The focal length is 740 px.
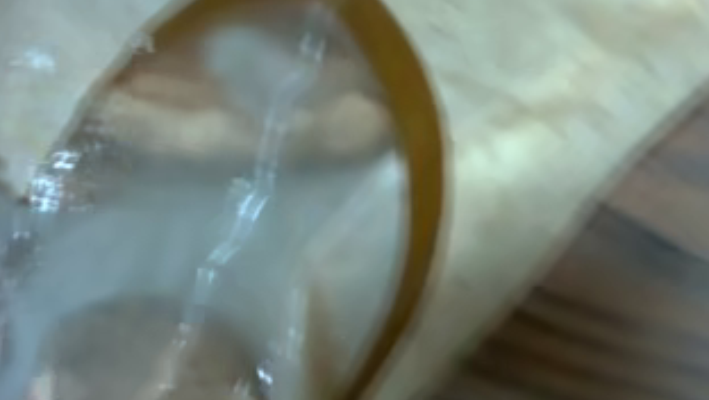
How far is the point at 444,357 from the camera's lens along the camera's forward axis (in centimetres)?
11.2

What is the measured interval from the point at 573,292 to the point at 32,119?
0.10 m

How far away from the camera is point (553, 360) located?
0.11 m

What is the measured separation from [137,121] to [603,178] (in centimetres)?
7.9

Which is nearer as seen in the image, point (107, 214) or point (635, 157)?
point (635, 157)

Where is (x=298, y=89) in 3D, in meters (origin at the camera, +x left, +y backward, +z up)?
(0.009, -0.123, 0.018)

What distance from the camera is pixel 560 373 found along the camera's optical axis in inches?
4.18

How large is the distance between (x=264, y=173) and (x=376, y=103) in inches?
0.85

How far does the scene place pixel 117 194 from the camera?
132 millimetres

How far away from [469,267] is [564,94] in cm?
3.1

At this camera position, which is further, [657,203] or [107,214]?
[107,214]

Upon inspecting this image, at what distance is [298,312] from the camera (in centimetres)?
11.3

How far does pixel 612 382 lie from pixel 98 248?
0.282ft

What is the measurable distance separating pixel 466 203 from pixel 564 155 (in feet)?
0.06

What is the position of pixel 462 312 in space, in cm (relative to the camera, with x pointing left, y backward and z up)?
(-1.7, -11.2, -1.7)

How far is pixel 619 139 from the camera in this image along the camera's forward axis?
4.36 inches

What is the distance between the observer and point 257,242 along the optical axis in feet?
0.39

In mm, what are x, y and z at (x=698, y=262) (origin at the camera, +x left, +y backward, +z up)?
(-50, -103, -9)

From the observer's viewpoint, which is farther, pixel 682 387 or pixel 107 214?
pixel 107 214

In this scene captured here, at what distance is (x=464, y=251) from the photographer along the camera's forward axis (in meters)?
0.11

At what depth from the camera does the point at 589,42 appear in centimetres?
11.4
